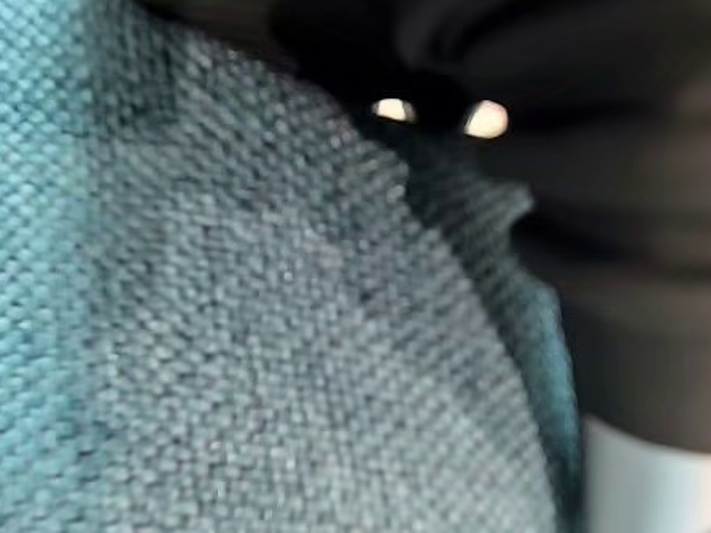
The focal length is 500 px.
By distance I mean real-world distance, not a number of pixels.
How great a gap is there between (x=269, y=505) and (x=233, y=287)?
0.109ft

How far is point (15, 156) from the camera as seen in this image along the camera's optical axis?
0.09 m

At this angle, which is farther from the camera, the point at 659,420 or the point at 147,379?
the point at 147,379

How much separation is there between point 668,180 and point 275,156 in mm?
61

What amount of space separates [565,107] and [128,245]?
68 mm

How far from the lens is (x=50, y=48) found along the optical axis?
9.8cm

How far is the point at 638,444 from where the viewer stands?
0.06 m

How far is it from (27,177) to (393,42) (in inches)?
2.41

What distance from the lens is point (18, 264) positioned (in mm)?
84

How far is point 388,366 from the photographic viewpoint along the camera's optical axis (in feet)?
0.25

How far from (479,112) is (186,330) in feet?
0.18

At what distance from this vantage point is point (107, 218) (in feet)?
0.29

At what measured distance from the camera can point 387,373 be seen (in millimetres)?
75

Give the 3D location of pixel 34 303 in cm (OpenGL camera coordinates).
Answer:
(-4.7, -0.6, -8.1)

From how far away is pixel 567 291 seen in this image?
5.7 centimetres

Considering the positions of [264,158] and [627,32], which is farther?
[264,158]

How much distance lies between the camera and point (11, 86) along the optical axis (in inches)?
3.69

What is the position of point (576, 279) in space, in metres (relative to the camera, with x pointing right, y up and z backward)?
(0.026, -0.001, -0.056)

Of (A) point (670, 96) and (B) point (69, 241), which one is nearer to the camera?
(A) point (670, 96)

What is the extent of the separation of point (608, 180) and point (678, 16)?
15 millimetres

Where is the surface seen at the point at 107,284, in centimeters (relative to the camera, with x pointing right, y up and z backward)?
(-3.8, -0.3, -8.3)
